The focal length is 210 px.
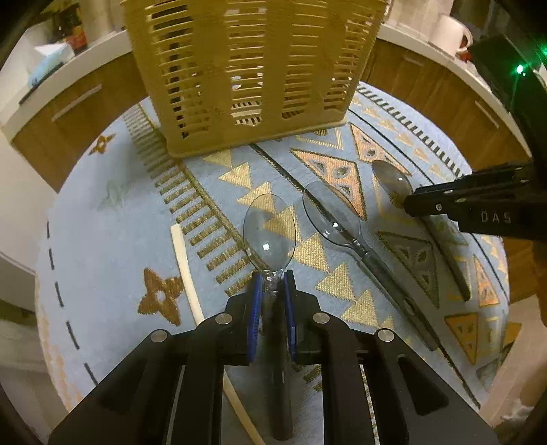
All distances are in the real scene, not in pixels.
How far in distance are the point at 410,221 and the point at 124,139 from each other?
30.3cm

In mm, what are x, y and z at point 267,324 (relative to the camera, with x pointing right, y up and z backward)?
(-4, -58, -118)

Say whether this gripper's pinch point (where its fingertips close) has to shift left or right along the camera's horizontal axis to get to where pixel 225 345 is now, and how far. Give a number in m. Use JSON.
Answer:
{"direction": "left", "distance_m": 0.017}

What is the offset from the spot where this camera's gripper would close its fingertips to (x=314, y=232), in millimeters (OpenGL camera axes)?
(29, 31, -15)

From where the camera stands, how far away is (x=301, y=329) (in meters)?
0.07

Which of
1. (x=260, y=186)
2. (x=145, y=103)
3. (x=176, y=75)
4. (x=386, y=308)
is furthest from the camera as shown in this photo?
(x=145, y=103)

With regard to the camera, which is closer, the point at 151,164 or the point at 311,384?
the point at 311,384

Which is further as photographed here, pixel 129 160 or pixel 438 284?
pixel 129 160

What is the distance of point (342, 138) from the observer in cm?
18.9

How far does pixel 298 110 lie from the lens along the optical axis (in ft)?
0.54

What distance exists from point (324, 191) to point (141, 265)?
0.491 ft

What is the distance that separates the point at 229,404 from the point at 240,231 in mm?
118

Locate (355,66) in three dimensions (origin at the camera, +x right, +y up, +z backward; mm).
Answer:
(70, 137, -131)

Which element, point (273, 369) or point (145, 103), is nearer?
point (273, 369)

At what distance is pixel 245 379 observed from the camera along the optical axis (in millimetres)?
104

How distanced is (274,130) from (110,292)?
0.19 metres

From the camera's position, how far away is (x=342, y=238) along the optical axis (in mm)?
146

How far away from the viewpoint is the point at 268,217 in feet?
0.49

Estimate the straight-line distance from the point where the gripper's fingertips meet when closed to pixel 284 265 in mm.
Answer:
14

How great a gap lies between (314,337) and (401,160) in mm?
203

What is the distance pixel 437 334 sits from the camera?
11.6 cm

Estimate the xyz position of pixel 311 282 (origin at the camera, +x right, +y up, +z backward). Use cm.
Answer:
(2.4, -3.6, -13.2)

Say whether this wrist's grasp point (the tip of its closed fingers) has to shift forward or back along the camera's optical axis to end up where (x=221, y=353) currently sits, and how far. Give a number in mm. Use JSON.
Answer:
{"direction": "back", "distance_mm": 69}

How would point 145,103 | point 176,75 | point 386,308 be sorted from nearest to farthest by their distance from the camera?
point 176,75 < point 386,308 < point 145,103

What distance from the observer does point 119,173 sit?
0.521ft

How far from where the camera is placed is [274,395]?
99mm

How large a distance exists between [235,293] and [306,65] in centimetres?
16.8
